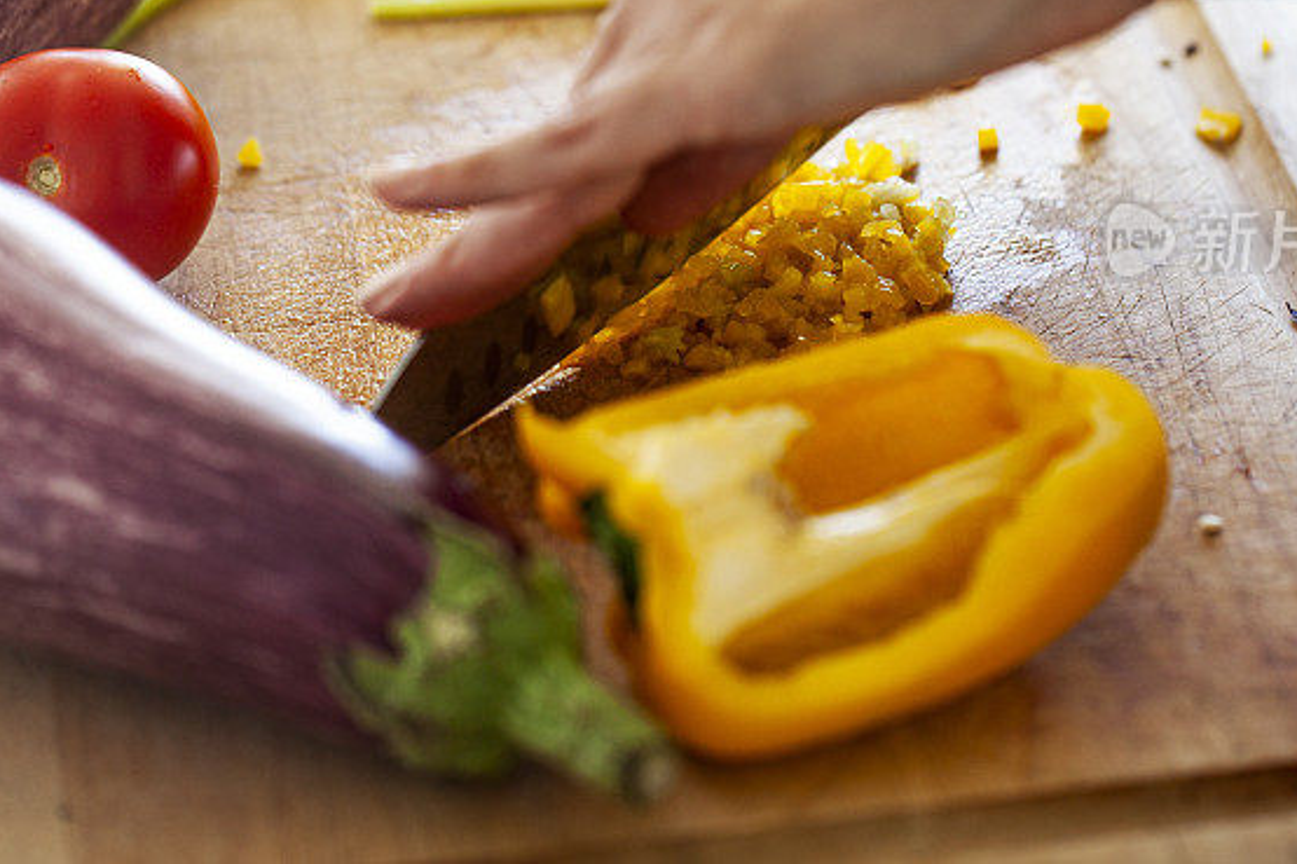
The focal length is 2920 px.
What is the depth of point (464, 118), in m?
0.64
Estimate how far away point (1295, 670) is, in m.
0.47
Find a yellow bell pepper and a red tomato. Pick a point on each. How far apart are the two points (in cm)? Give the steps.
Yellow bell pepper: at (858, 525), depth: about 45.0 cm
Red tomato: at (97, 146), depth: about 55.3 cm
Gap across the image: about 15.1 cm
Depth gap = 55.3 - 45.0 = 10.3 cm
Total distance = sqrt(gap across the image^2 + depth gap^2) = sqrt(15.1^2 + 10.3^2) = 18.3 cm
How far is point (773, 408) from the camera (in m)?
0.47
